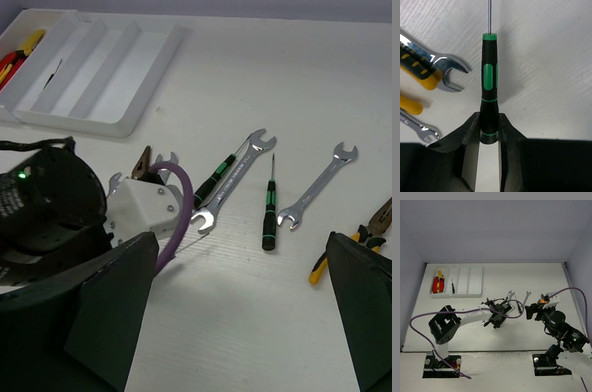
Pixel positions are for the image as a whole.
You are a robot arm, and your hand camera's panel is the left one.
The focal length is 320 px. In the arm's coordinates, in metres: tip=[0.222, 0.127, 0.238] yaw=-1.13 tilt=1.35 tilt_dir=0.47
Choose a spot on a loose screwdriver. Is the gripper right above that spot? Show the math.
Loose screwdriver: at (268, 215)
Spot straight below the gripper: (272, 315)
Gap right in the picture ≈ 0.001 m
Gap up in the picture ≈ 0.118 m
Picture right, in the arm's axes = (cos(yaw), sin(yaw)) = (cos(-1.13), sin(-1.13)) = (0.427, -0.904)
Picture up, in the arm's axes = (-sin(yaw), cos(yaw)) = (0.904, 0.427)
Move = gap right · picture right + gap up · picture up = 0.001 · (0.427, -0.904) + 0.118 · (0.904, 0.427) = (0.107, 0.049) m
Goal = tip + move = (0.222, 0.127) + (0.107, 0.049) = (0.329, 0.176) m
Length of the move = √(0.107² + 0.049²) = 0.118 m
Lined up (within 0.02 m)? 0.118 ≥ 0.02, so no
